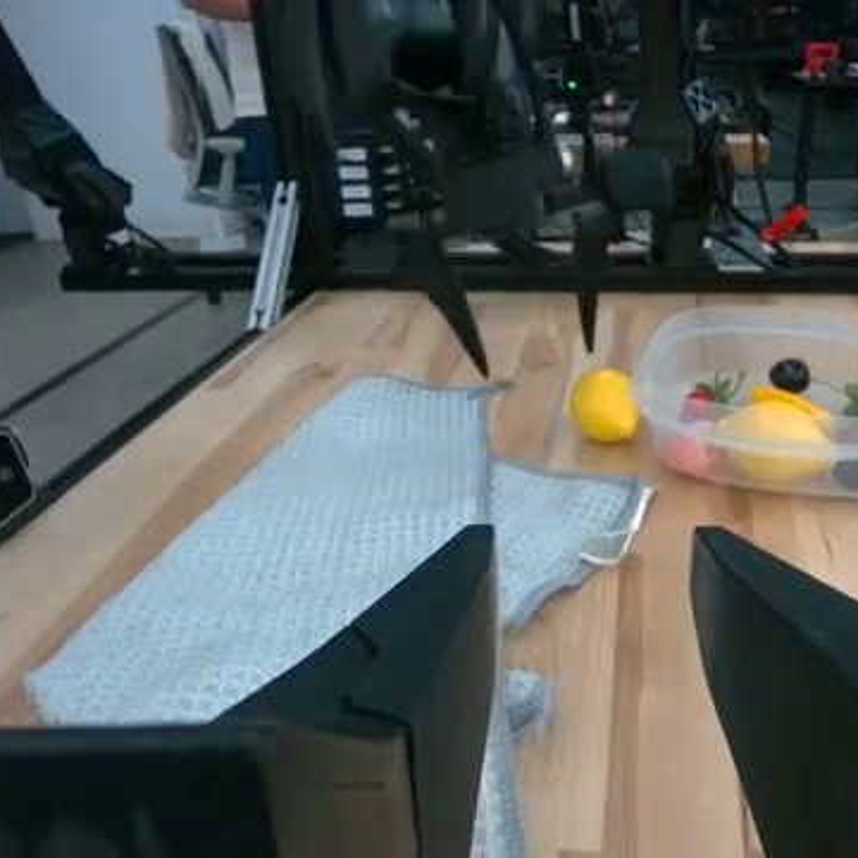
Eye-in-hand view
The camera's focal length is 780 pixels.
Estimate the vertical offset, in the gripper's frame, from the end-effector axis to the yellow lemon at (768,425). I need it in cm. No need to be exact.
down by 8 cm
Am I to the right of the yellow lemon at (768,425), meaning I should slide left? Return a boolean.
false
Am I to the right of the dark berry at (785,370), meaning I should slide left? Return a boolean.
false
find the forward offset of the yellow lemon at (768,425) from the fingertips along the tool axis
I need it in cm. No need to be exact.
27 cm
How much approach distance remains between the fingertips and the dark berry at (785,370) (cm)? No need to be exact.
38 cm
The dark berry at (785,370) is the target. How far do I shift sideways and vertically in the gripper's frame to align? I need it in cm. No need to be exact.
right by 14 cm / down by 8 cm
